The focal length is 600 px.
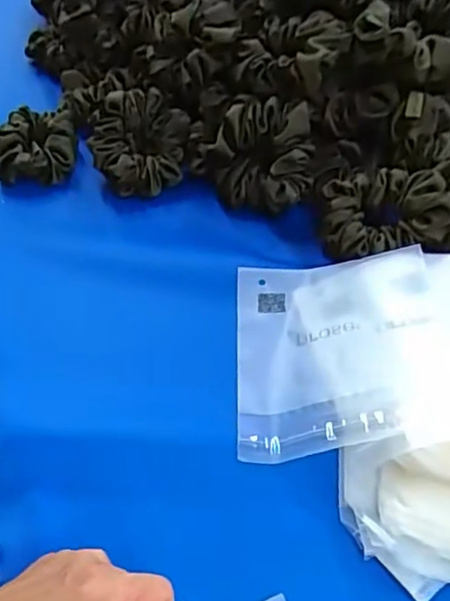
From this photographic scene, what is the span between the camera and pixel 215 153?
1.859 ft

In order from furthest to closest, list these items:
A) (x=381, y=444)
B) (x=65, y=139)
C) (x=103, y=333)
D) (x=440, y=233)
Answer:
(x=65, y=139) → (x=440, y=233) → (x=103, y=333) → (x=381, y=444)

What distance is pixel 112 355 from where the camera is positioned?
44.5 centimetres

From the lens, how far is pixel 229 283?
1.672 ft

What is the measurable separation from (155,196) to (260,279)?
0.136 metres

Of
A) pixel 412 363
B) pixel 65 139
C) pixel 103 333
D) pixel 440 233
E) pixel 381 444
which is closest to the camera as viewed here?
pixel 381 444

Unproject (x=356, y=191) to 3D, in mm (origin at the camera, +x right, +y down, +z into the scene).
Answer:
(99, -81, 525)

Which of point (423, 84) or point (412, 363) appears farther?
point (423, 84)

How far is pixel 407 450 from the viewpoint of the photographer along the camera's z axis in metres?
0.363

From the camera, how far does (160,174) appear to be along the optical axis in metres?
0.569

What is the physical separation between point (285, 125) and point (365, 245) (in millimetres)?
121

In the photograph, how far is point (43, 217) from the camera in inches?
21.41

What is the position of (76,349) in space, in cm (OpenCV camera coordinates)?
(-11.4, 3.9, 44.5)

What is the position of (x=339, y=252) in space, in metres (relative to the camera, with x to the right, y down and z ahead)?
(0.087, -0.033, 0.515)

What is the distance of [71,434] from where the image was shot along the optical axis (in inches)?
15.66

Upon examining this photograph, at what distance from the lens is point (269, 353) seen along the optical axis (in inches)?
18.11

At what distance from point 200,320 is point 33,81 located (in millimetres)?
406

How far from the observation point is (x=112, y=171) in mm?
549

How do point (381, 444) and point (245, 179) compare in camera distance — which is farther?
point (245, 179)

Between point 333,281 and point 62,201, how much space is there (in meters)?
0.259

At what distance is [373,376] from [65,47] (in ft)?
1.645

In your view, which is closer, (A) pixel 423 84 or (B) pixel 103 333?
(B) pixel 103 333

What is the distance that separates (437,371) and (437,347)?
0.85 inches
